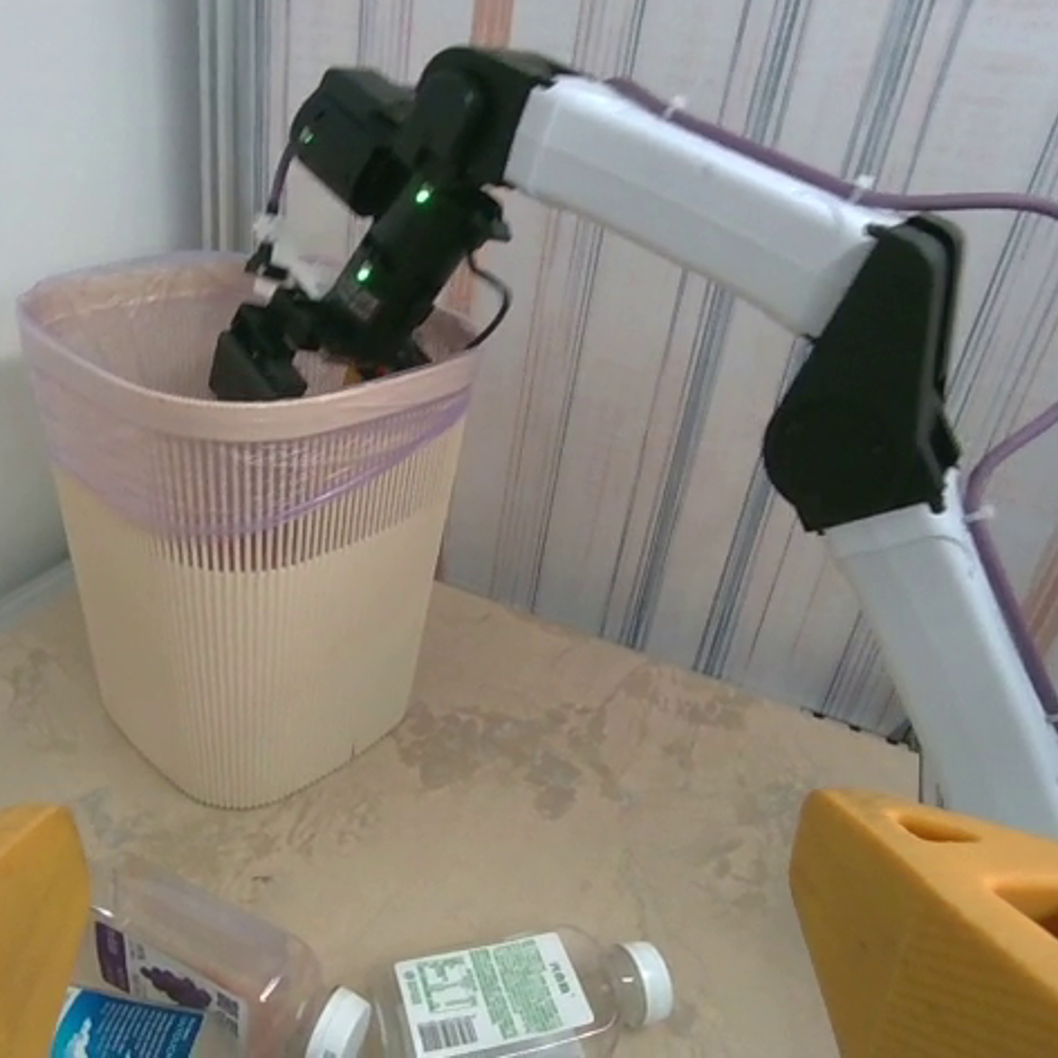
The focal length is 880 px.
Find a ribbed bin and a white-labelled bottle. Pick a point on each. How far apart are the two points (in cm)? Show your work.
Ribbed bin: at (254, 608), depth ≈ 49.7 cm
White-labelled bottle: at (512, 994), depth ≈ 44.5 cm
Gap in the image plane ≈ 23.9 cm
Depth gap = 49.7 − 44.5 = 5.2 cm
Straight-line distance = √(gap in the image plane² + depth gap²) = √(23.9² + 5.2²) = 24.5 cm
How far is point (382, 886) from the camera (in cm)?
54.2
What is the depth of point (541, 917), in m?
0.533
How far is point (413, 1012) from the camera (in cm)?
42.9
